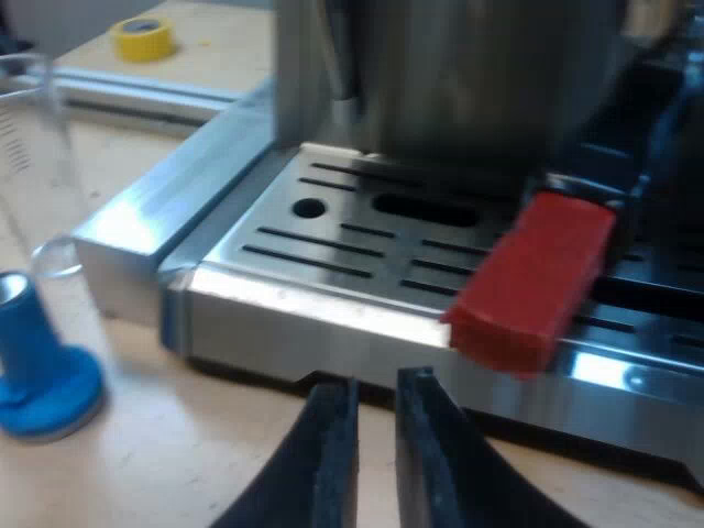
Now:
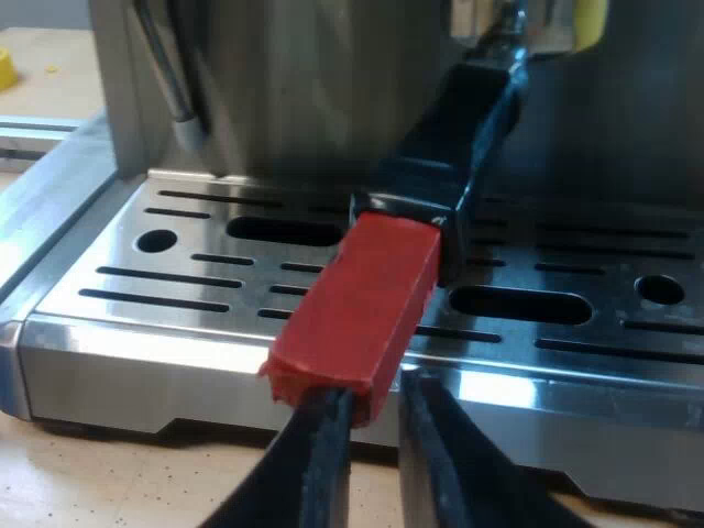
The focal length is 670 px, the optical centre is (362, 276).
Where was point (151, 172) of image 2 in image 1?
[304, 145]
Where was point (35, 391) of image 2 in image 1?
[197, 331]
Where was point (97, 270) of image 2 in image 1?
[257, 229]
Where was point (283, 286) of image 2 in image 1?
[423, 260]
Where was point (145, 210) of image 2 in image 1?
[299, 179]
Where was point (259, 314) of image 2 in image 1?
[401, 283]
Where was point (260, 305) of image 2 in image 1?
[402, 275]
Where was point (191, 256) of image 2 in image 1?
[340, 225]
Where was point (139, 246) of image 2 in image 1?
[293, 212]
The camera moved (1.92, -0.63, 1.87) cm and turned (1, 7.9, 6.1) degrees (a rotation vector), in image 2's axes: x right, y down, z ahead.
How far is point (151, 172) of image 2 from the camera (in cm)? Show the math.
Match in image 1: (304, 145)
Lens distortion: small
With the camera's turn undone = (304, 145) rotated by (-1, -7.9, -6.1) degrees = (196, 166)
Disparity in x = 196 - 151 = 45 px
Pixels from centre = 196 - 362 = -166 px
Depth = (focal length * move right - pixels from centre * move ahead) / disparity = (670 * 1.92 - (-166) * 1.87) / 45 = (1286.4 - (-310.42)) / 45 = 1596.82 / 45 = 35.5 cm
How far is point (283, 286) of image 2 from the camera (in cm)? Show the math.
Match in image 1: (423, 260)
Lens distortion: small
With the camera's turn undone = (423, 260) rotated by (-1, -7.9, -6.1) degrees = (329, 270)
Disparity in x = 329 - 283 = 46 px
Pixels from centre = 329 - 362 = -33 px
Depth = (focal length * move right - pixels from centre * move ahead) / disparity = (670 * 1.92 - (-33) * 1.87) / 46 = (1286.4 - (-61.71)) / 46 = 1348.11 / 46 = 29.3 cm
